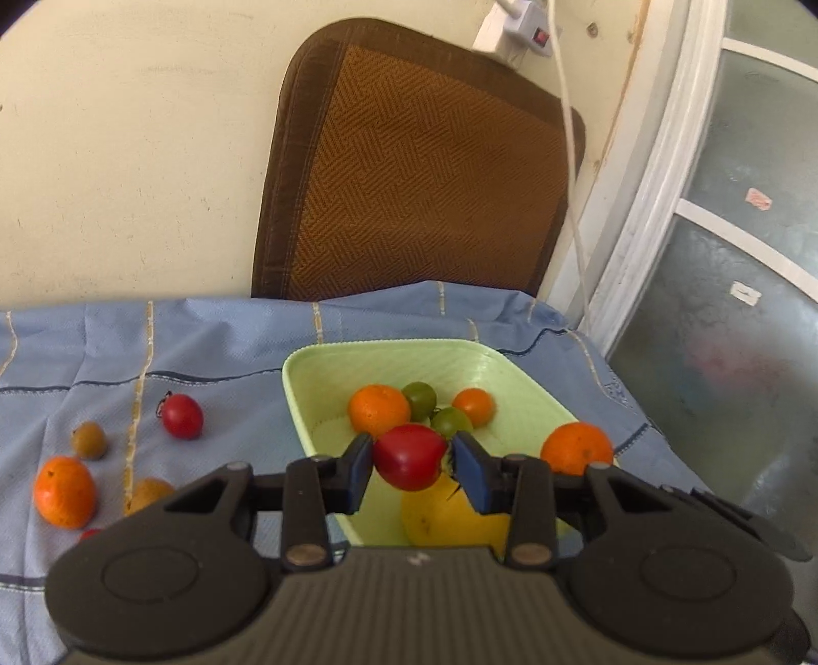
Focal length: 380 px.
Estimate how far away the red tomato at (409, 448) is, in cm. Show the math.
Real size: about 2.8 cm
Edges: (398, 489), (417, 423)
Size in pixels = sqrt((417 - 398)^2 + (489 - 423)^2) = 69 px
Depth = focal length * real size / size in pixels = 380 * 2.8 / 69 = 15.4 cm
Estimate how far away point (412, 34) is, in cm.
24.5
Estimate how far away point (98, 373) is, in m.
0.218
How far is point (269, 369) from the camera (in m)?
0.288
